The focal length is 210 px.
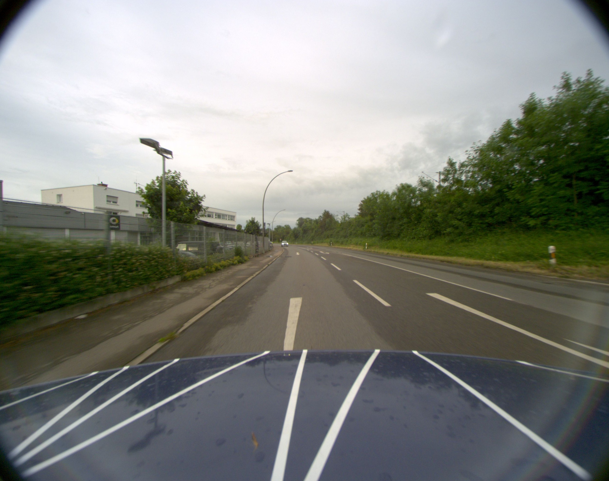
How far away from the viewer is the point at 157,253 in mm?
6615

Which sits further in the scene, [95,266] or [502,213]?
[502,213]

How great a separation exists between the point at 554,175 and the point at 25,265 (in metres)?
19.2

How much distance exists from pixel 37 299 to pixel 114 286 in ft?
4.67

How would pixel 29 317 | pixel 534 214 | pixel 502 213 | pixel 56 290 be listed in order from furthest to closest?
pixel 502 213, pixel 534 214, pixel 56 290, pixel 29 317

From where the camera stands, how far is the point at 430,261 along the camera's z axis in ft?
46.2

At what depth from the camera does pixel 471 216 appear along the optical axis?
14846 mm

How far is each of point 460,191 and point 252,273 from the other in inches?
615

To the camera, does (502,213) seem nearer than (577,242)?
No

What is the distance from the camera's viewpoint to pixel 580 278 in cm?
724

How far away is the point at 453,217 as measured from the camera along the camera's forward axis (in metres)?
15.9

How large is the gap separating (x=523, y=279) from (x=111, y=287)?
12.7 metres

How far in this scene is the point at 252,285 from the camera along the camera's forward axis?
27.0ft

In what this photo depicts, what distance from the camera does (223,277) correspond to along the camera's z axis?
9627 mm

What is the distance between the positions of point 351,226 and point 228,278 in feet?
129

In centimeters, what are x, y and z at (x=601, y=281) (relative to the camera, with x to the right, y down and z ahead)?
(926, 122, 669)

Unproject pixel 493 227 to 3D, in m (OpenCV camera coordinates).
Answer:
(12.57, -1.04, 14.35)

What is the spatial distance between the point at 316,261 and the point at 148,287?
457 inches

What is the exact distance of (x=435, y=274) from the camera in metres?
9.03

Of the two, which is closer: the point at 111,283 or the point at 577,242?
the point at 111,283

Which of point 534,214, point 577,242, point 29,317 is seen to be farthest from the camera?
point 534,214

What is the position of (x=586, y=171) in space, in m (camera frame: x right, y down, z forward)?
(14.10, -3.57, 10.73)

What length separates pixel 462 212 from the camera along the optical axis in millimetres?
14938
